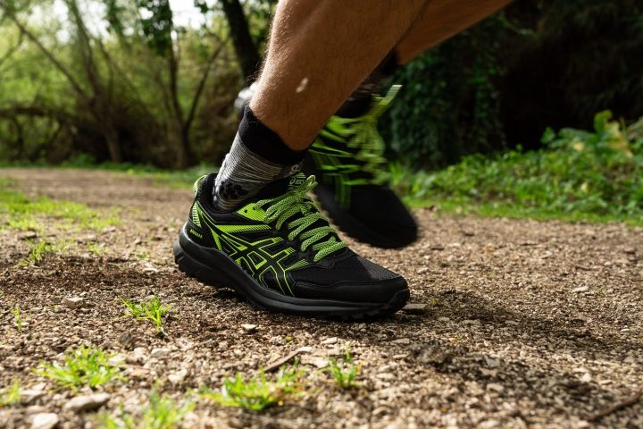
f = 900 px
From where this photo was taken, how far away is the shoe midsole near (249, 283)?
106.8 cm
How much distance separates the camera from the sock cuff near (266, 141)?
98.5 cm
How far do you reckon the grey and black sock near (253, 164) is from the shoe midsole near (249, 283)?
14.9 cm
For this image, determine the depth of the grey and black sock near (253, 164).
101.5 cm
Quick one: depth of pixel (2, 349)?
91.3 cm
